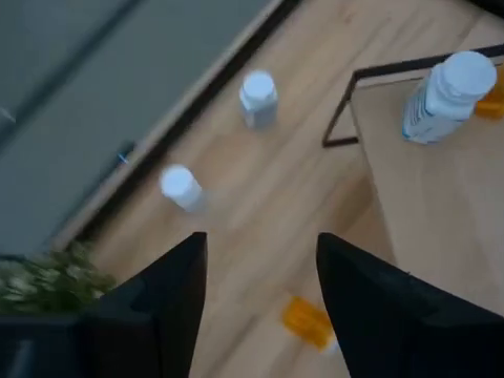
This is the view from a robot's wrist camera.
[request] What's the white bottle near 459,83's width (centimeters)? No need to be exact.
[reply] 5 cm
[request] Looking at this picture, how long is the white bottle near 459,83 (centimeters)? No need to be exact.
[reply] 9 cm
